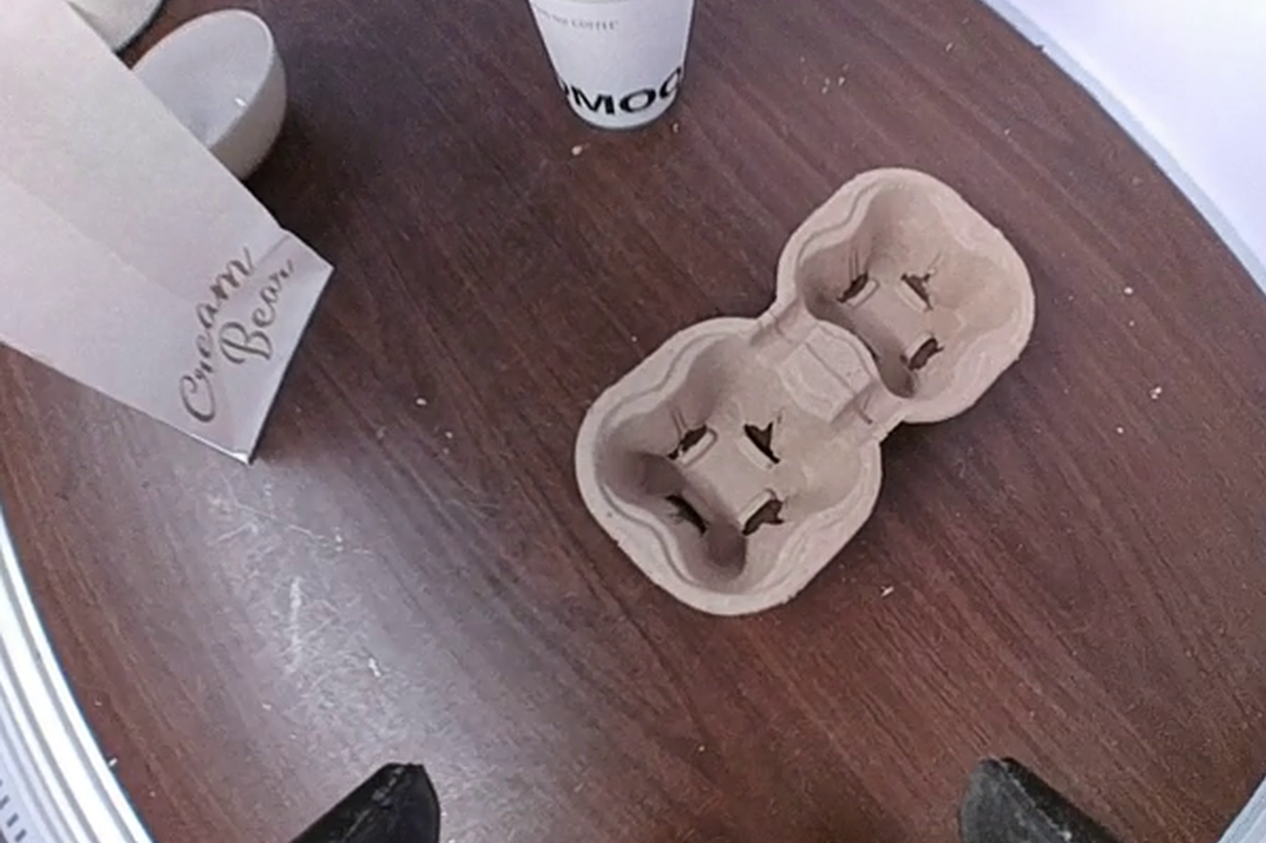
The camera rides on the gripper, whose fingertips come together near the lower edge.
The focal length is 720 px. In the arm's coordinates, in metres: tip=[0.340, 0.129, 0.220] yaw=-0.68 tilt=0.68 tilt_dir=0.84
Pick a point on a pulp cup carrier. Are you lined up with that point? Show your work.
Pulp cup carrier: pixel (805, 392)
Spot straight below the gripper: (680, 689)
Gap right in the picture ≈ 0.050 m
Gap up in the picture ≈ 0.116 m
Picture right, in the arm's axes = (cos(yaw), sin(yaw)) = (cos(-0.68), sin(-0.68)) = (0.778, -0.629)
Picture up, in the arm's axes = (-sin(yaw), cos(yaw)) = (0.629, 0.778)
Move = gap right × picture right + gap up × picture up = 0.050 × (0.778, -0.629) + 0.116 × (0.629, 0.778) = (0.112, 0.059) m
New position = tip + move = (0.340, 0.129) + (0.112, 0.059) = (0.452, 0.188) m
Length of the move = √(0.112² + 0.059²) = 0.127 m
Lined up (within 0.02 m)? 0.127 ≥ 0.02, so no
